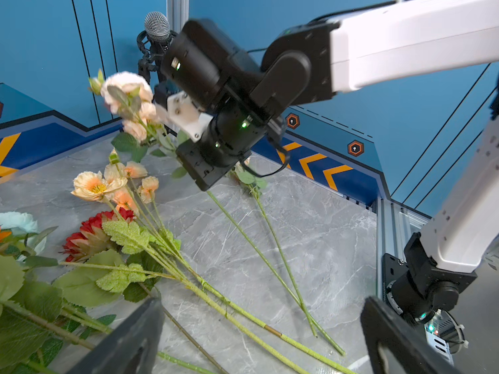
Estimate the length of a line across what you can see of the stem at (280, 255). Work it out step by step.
Real span ≈ 28.8 cm
Opposite edges: (254, 194), (316, 336)
Span in pixels = √((316 − 254)² + (336 − 194)²) = 155 px
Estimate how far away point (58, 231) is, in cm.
37.1
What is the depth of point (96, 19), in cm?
48.6
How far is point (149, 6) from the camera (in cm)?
58.0
